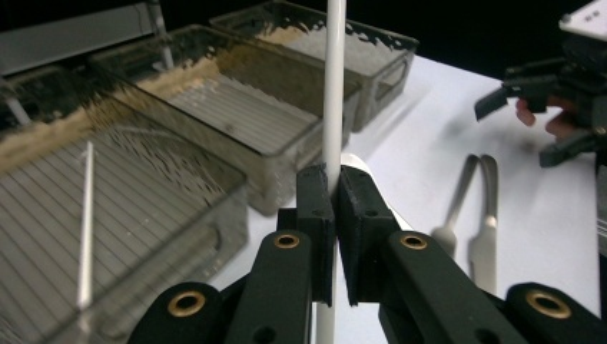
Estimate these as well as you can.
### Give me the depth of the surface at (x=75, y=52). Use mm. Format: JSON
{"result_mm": 1424}

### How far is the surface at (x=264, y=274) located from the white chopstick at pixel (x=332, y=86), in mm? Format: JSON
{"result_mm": 81}

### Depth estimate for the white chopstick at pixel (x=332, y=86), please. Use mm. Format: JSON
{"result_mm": 119}

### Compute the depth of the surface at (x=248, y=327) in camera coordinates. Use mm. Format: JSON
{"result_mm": 48}

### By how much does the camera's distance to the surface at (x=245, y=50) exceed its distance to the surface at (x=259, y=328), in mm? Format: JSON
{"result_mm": 355}

